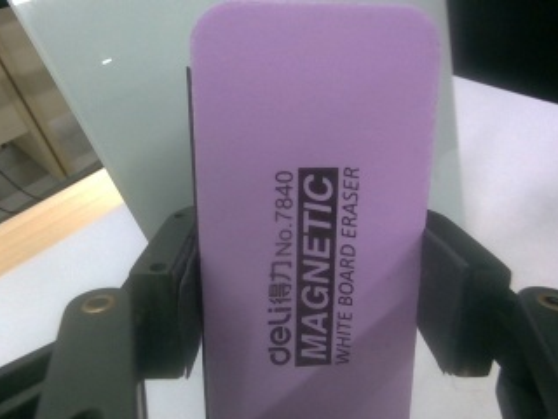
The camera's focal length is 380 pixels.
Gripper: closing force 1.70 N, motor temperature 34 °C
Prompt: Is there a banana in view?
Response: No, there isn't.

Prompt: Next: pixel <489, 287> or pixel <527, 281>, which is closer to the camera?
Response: Pixel <489, 287> is closest.

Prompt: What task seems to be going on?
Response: Gripping a whiteboard eraser.

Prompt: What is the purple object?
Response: It is a magnetic whiteboard eraser.

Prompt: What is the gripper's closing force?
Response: The gripper's closing force is 1.70 N.

